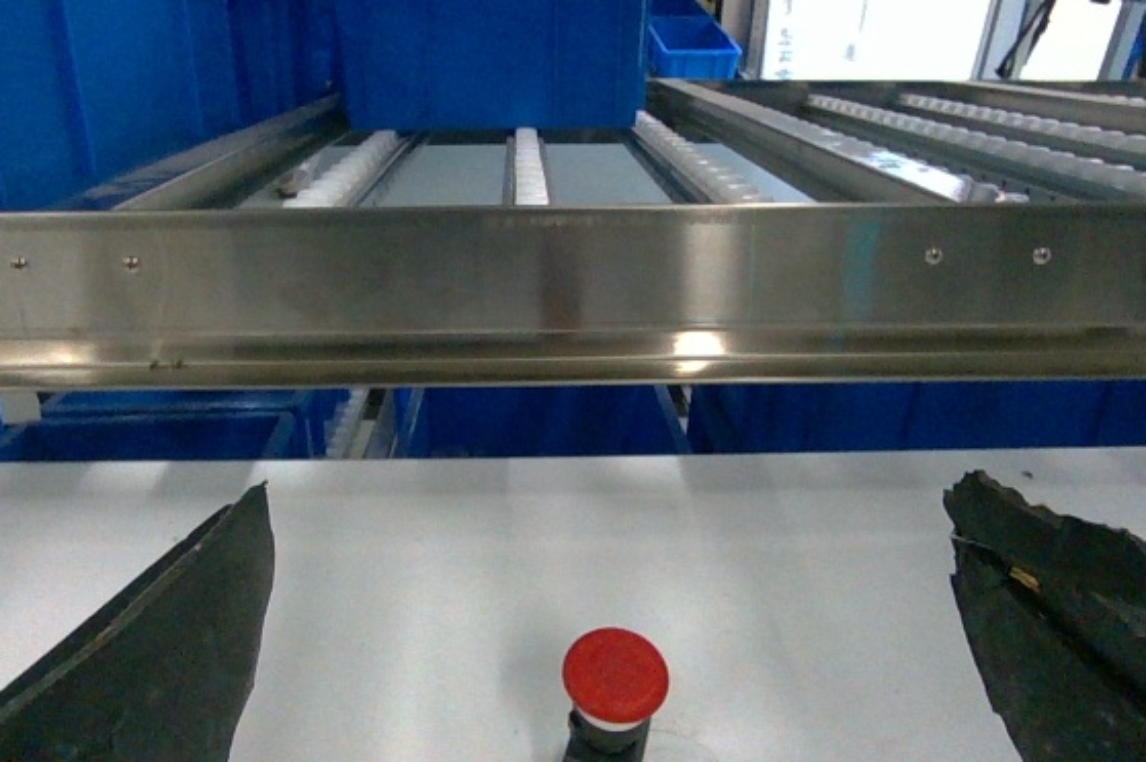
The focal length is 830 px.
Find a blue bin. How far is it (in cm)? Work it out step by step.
Pixel: (429, 27)
Opposite edges: (338, 45), (641, 41)
Span in pixels = √((641 - 338)² + (45 - 41)²) = 303 px
Real span ≈ 32.2 cm
Distance = focal length · real span / span in pixels = 830 · 32.2 / 303 = 88.2 cm
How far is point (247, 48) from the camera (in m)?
0.82
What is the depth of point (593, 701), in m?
0.29
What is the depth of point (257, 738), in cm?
35.7
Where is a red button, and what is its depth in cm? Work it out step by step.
Pixel: (618, 676)
Opposite edges: (562, 676), (667, 676)
Span in pixels = 667 - 562 = 105 px
Real span ≈ 3.8 cm
Distance = focal length · real span / span in pixels = 830 · 3.8 / 105 = 30.0 cm
